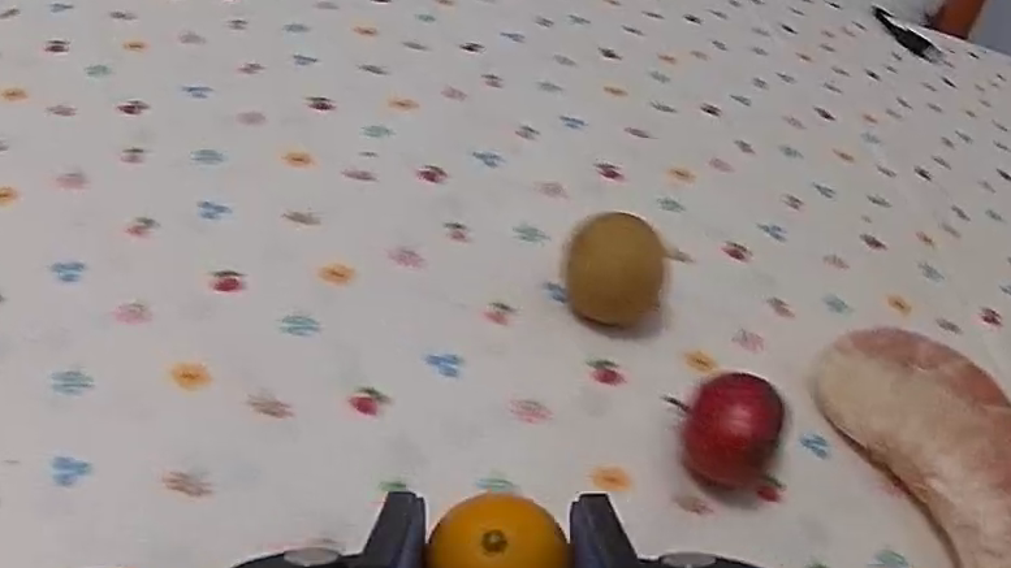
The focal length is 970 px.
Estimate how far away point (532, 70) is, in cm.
32.8
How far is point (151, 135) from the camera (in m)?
0.25
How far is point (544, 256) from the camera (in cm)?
24.8
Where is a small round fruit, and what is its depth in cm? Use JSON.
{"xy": [495, 555], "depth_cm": 14.0}
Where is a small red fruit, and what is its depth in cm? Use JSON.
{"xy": [733, 426], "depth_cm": 18.9}
